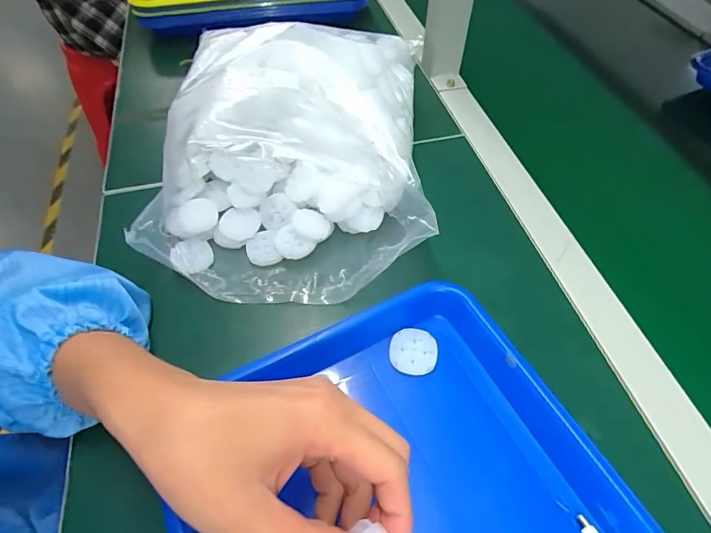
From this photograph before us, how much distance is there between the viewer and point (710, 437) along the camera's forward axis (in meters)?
0.307

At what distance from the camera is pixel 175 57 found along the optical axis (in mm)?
622

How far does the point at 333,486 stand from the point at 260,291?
0.599ft

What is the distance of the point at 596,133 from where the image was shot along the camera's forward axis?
105.5cm

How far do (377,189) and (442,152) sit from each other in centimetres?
12.6

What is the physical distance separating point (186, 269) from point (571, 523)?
33.5 cm

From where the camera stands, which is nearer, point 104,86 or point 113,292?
point 113,292

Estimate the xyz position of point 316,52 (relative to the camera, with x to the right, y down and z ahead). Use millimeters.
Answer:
(-39, -213, 432)

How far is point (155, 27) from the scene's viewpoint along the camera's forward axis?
647mm

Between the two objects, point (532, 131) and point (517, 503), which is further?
point (532, 131)

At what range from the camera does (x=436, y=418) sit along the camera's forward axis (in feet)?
1.003

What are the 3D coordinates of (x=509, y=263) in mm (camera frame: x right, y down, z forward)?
(139, -2, 390)

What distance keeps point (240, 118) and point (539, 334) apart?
28.8 cm

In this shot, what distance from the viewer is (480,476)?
0.286m

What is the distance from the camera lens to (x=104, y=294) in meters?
0.309

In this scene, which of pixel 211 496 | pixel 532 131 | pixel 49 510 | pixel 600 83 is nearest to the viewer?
pixel 211 496

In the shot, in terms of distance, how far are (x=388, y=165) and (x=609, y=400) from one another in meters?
0.250

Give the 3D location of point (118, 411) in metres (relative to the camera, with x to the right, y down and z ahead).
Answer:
(-0.120, 0.074, 0.220)

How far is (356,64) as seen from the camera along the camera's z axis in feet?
1.438

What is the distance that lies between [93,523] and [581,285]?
0.409 metres

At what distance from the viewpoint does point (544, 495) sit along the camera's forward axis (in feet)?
0.901

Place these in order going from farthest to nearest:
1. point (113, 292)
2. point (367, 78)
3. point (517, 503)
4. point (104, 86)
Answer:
point (104, 86) > point (367, 78) > point (113, 292) > point (517, 503)

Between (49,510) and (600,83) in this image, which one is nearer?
(49,510)
